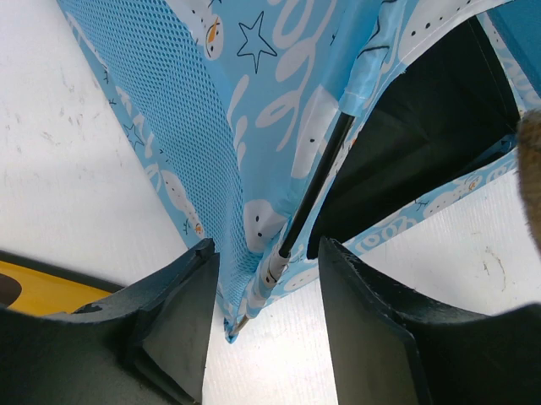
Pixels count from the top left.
The depth of the thin black pole at pixel [314, 187] is 0.111 meters.
The z-distance from the camera to the spot at pixel [181, 145] is 0.211 meters.
From where the picture was taken, the spot at pixel [352, 190] is about 0.309 meters away.
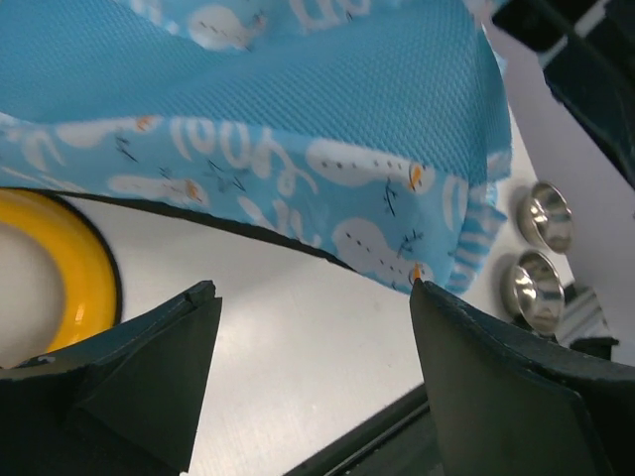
The depth of the round plastic bowl at pixel [92, 271] is 0.318 meters.
The z-distance from the camera to the spot at pixel [21, 299] is 0.307 meters.
From where the picture was taken, the spot at pixel [453, 316] is about 0.105 meters away.
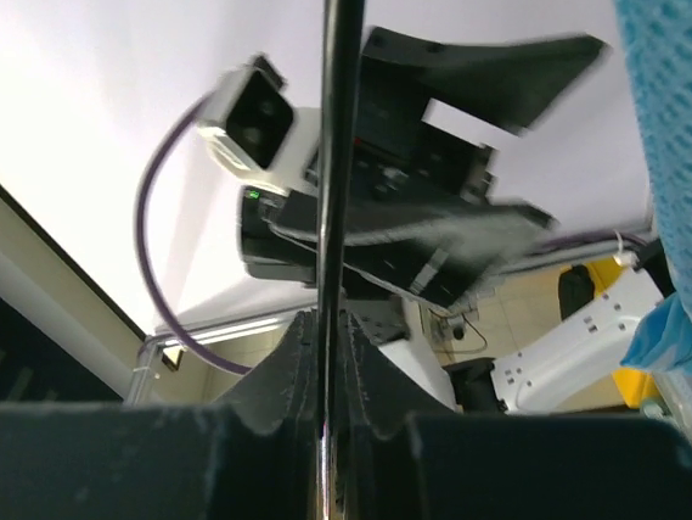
The depth of the spot at pixel [305, 256] is 0.341 meters.
The z-distance from the camera to the spot at pixel [258, 4] is 0.526 meters.
From where the picture was taken, the spot at pixel [164, 7] is about 0.525 meters away.
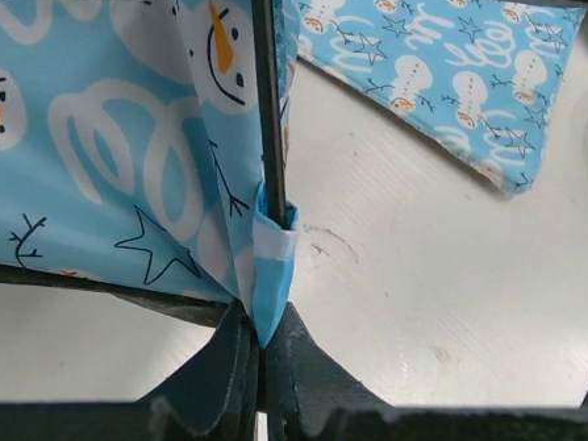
The depth of the pole at pixel [266, 88] is 0.108 meters.
The z-distance from the camera to the spot at pixel [342, 219] is 0.385 meters.
From where the picture was taken, the spot at pixel [518, 220] is about 0.436 meters away.
